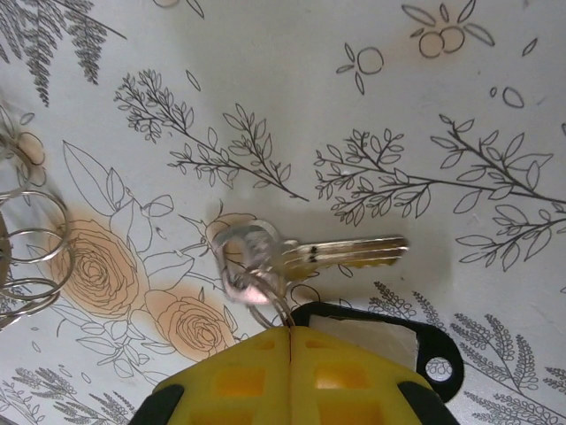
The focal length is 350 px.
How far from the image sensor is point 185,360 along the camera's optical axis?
0.400 feet

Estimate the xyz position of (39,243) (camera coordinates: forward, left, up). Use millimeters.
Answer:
(122, 88, -11)

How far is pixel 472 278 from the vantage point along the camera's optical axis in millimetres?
86

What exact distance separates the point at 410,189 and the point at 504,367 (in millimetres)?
56

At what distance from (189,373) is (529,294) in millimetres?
81

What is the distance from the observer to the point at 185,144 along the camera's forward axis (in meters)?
0.094

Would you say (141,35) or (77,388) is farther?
(77,388)

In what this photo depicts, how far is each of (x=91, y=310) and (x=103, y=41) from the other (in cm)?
9.2

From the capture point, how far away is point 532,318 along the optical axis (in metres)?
0.086

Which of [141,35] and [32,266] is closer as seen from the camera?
[141,35]

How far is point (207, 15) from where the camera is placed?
8.2 centimetres

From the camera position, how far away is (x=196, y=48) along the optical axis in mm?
85

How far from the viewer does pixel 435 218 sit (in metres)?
0.084

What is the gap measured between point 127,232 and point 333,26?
84mm

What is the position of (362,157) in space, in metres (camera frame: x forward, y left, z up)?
(0.084, -0.019, 0.013)

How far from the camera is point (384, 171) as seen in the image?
0.083 metres

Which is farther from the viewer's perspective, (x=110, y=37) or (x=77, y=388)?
(x=77, y=388)
